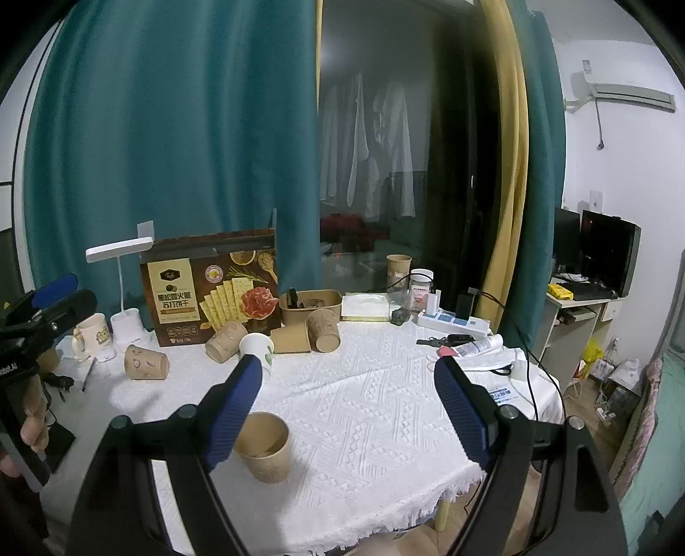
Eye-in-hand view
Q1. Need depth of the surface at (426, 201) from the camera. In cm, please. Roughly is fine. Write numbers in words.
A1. One hundred twenty-eight centimetres.

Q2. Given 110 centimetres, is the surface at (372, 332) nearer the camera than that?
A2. Yep.

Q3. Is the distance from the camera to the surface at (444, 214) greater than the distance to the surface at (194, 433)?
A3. Yep.

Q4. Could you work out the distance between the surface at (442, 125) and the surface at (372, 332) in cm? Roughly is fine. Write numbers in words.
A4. One hundred nine centimetres.

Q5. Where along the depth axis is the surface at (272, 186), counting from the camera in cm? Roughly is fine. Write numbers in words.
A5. Sixty-one centimetres.

